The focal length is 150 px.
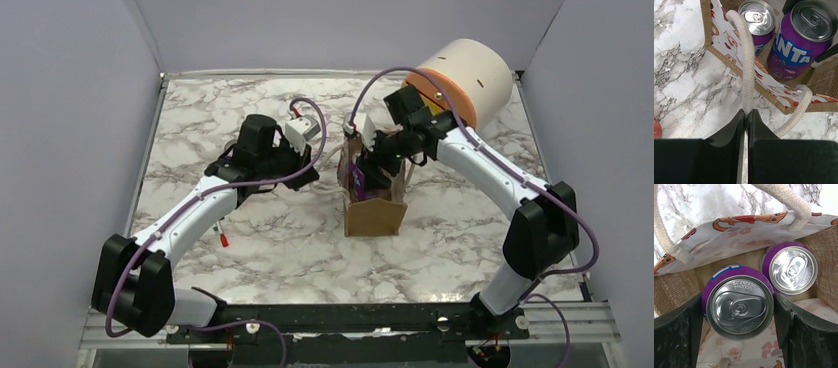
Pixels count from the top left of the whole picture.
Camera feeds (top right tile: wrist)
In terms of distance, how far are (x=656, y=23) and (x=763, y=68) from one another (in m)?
0.251

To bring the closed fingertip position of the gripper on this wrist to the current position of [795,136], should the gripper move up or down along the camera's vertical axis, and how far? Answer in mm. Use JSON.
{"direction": "down", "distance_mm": 75}

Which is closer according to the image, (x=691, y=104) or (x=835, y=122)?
(x=691, y=104)

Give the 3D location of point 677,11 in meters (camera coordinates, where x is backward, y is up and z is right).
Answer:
(-0.303, 0.158, -0.133)

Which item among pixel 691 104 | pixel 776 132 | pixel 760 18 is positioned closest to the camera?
pixel 776 132

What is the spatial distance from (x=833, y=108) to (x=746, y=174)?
15.1 centimetres

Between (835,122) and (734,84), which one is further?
(835,122)

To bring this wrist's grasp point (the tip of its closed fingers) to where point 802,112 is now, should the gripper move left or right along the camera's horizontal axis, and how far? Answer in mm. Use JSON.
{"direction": "right", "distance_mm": 57}

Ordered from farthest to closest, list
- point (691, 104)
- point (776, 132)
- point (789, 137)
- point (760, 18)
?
point (789, 137) → point (691, 104) → point (760, 18) → point (776, 132)

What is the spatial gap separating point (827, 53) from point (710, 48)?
0.706 ft

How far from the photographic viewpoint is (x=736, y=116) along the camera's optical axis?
122 millimetres

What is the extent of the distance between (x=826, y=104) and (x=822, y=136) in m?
0.181

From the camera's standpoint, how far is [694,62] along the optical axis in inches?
11.63

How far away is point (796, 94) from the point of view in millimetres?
181

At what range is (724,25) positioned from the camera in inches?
7.57

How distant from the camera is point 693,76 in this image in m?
0.291

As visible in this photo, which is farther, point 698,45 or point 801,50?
point 698,45

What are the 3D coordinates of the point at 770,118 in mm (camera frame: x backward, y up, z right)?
(-307, -55, 50)

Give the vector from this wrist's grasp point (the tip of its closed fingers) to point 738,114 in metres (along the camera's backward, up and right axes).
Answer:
(0.023, 0.002, -0.009)

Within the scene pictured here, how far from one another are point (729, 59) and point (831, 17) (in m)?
0.189

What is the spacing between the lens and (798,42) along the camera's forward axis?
16.1cm

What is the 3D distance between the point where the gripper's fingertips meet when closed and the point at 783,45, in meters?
0.093

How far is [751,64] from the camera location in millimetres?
125

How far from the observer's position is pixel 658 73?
0.281m

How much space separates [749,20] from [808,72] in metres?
0.194

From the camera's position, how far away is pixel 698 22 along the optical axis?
308 millimetres

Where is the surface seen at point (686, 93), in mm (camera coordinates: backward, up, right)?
(-285, -3, -110)
